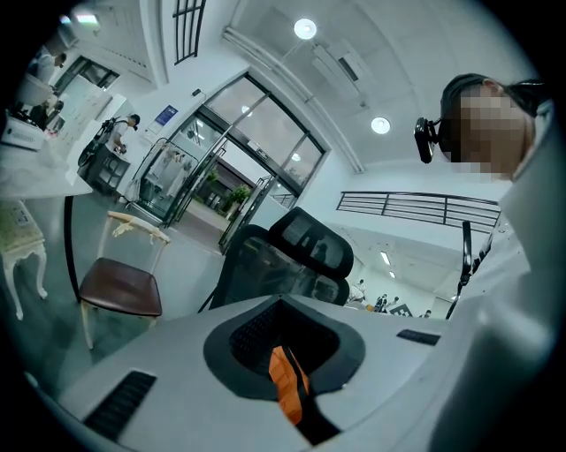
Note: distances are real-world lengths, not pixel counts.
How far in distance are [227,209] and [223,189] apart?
67.5 centimetres

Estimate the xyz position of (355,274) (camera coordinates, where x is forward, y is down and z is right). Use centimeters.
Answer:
(605.9, 253.5, 370.1)

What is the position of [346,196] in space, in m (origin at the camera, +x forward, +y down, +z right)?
(4.189, -0.977, 2.124)

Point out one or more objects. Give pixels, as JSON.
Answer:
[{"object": "thin orange strip", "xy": [285, 383]}]

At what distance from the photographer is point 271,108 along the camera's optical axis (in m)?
3.117

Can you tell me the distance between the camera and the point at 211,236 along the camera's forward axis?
3.584 m

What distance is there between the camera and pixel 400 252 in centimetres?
324.4

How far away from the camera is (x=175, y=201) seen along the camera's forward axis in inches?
91.73

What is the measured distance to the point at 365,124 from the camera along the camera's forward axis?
3306 millimetres

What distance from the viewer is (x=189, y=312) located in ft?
3.399

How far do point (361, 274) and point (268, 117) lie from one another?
8065mm

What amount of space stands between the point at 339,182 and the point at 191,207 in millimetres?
4890

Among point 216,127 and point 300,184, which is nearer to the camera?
point 216,127

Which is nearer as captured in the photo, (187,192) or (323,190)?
(187,192)

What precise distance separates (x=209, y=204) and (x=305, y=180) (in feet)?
10.279

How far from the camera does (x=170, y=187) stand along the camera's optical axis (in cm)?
213.8

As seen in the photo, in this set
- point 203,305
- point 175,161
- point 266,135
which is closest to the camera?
point 203,305

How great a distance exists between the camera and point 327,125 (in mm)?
3390
